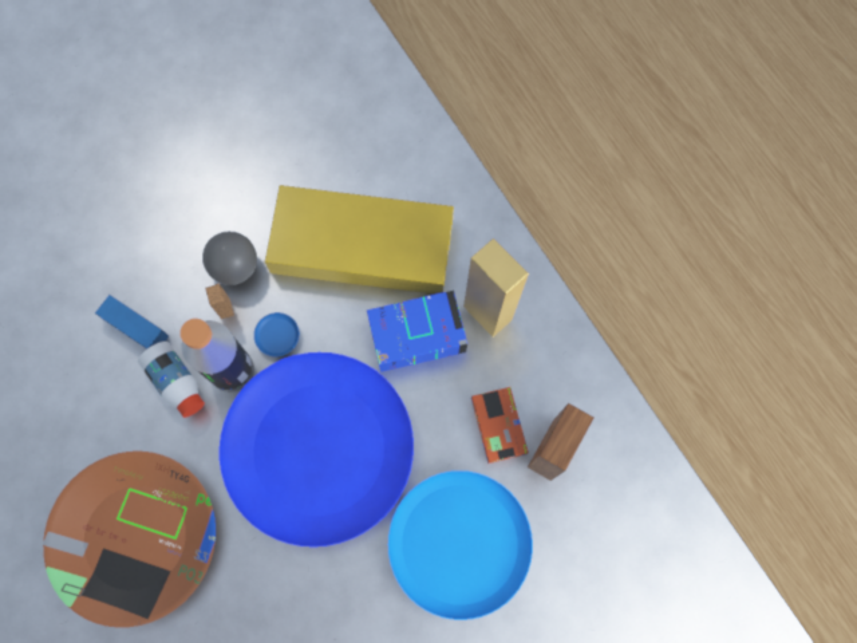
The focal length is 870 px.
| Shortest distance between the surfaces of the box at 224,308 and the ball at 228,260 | 1 centimetre |
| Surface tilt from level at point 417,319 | 0 degrees |
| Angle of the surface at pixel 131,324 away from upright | 90 degrees |
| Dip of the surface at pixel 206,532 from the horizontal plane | 27 degrees |
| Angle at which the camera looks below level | 74 degrees |
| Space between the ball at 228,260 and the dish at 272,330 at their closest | 5 centimetres |
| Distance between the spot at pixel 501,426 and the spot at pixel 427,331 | 14 centimetres |
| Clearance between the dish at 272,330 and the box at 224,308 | 3 centimetres |
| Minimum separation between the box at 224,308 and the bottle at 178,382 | 7 centimetres |
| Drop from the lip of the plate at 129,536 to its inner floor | 2 centimetres |
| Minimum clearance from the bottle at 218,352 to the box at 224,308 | 4 centimetres |
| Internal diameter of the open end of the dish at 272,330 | 5 centimetres |
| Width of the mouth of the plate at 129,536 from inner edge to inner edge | 19 centimetres |
